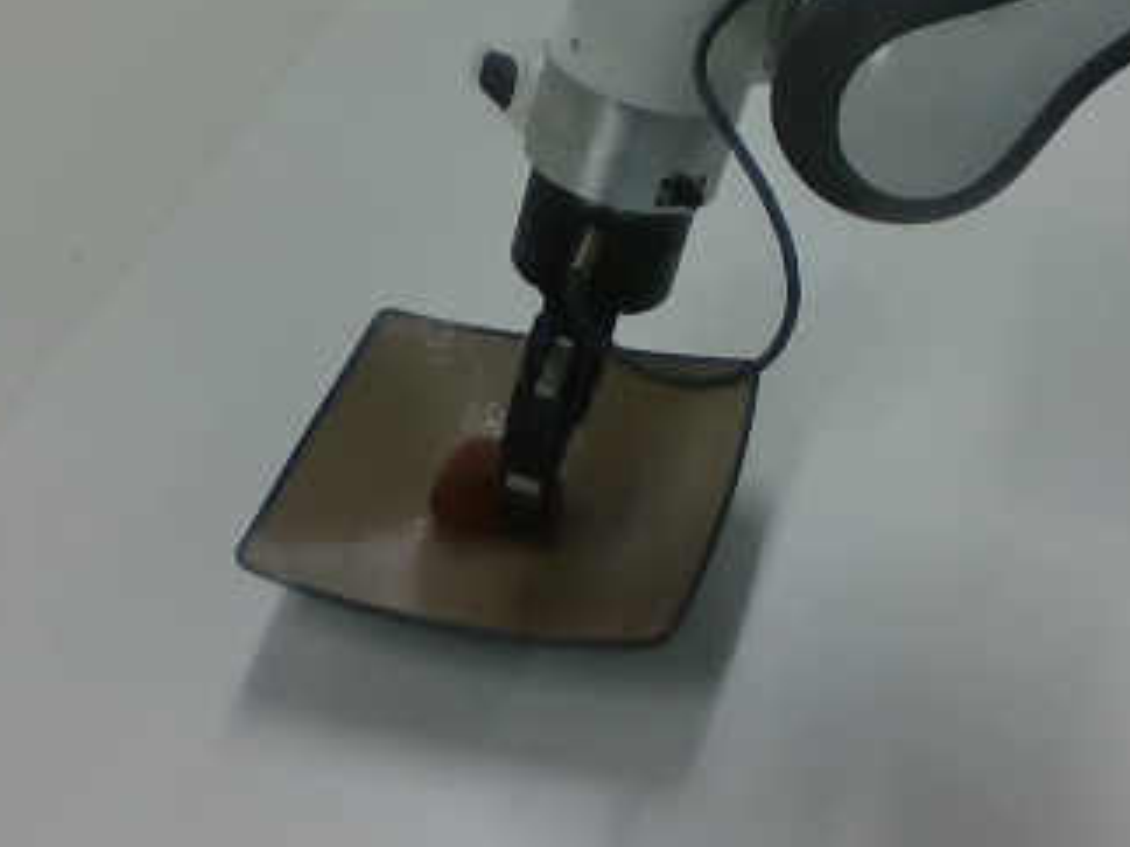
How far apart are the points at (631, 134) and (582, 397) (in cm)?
13.9
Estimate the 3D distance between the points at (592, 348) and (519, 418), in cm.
5.2
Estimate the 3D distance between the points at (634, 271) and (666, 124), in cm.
7.4
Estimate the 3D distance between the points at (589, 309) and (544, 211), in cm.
4.7
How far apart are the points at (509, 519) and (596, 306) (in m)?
0.122
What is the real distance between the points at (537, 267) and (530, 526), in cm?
13.6
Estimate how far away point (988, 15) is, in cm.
76.0
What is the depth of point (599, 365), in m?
0.949
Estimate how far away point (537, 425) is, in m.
0.921
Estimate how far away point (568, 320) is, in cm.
92.3
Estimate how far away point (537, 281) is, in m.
0.925
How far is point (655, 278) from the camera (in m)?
0.920
